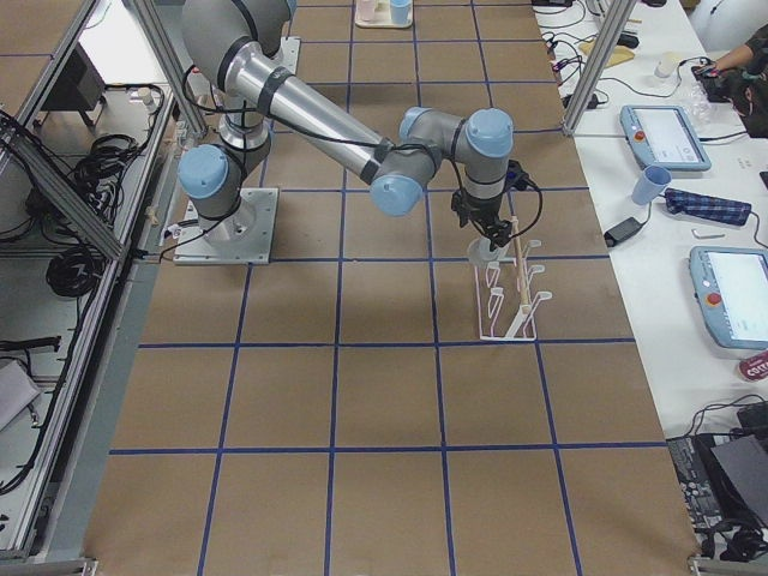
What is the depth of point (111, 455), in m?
0.94
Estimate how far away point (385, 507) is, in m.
0.89
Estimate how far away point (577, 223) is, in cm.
122.8
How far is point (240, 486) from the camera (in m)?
0.91
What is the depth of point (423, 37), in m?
1.66
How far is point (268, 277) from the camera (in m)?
1.15
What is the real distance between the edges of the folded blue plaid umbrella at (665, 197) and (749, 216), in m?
0.24
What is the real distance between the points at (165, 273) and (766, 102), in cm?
221.2
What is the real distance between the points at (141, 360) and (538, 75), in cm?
152.7
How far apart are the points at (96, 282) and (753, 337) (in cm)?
229.8
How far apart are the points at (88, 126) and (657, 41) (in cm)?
272.2
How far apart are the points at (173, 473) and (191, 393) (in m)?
0.17
